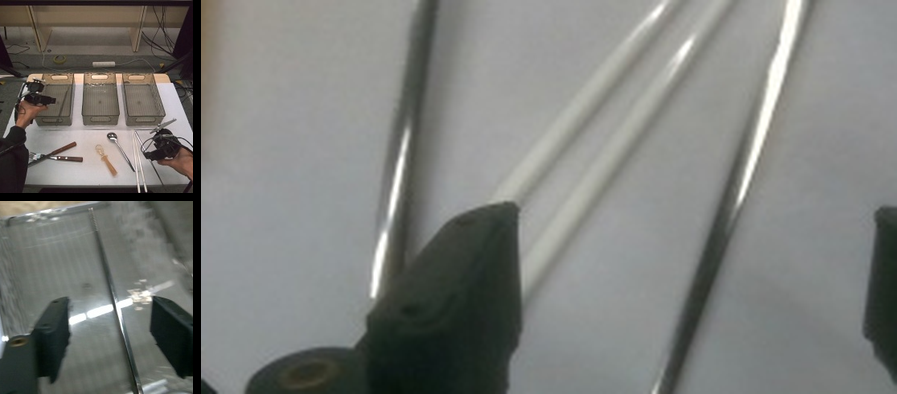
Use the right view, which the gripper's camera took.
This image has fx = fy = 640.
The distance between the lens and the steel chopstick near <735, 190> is 152 millimetres.
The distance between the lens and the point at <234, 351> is 176 millimetres.
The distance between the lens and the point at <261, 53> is 185 millimetres.
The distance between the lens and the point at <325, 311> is 173 millimetres.
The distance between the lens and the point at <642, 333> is 154 millimetres.
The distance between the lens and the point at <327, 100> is 179 millimetres.
